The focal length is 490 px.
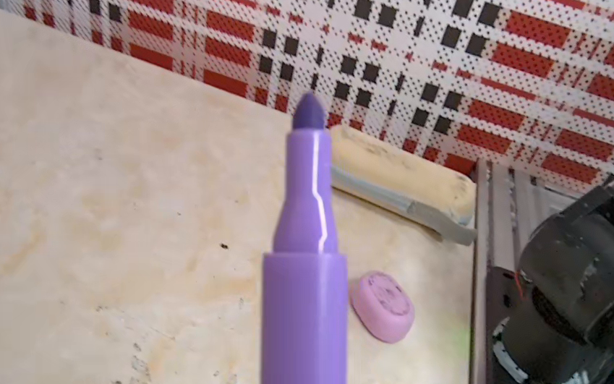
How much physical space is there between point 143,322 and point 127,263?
0.198ft

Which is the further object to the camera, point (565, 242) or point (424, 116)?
point (424, 116)

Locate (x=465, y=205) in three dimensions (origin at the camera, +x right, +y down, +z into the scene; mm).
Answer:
(162, 16, 505)

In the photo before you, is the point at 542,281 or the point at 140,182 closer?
the point at 542,281

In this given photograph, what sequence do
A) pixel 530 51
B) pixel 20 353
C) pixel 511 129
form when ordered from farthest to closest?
pixel 511 129 > pixel 530 51 > pixel 20 353

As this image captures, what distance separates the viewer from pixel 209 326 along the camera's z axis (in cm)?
36.8

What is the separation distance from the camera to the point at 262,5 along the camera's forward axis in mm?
648

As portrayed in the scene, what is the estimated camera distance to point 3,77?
1.868 ft

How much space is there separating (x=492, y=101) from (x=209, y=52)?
0.382 metres

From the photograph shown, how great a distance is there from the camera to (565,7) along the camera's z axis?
0.561 meters

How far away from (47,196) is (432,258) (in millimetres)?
370

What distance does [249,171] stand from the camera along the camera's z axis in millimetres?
532

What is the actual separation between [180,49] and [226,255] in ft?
1.255

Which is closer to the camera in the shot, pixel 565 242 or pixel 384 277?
pixel 565 242

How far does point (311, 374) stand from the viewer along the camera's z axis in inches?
2.73

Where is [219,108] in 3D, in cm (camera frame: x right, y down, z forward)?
(-10.8, -9.4, 61.7)

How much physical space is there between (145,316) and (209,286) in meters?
0.058

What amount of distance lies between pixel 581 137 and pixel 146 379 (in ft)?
1.875

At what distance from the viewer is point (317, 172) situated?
79 millimetres

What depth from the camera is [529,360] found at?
36.5 cm

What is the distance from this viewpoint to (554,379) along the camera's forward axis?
14.15 inches

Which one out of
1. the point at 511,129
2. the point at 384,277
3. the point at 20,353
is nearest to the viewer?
the point at 20,353

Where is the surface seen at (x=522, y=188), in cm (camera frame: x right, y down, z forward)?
(27.3, -0.1, 63.0)
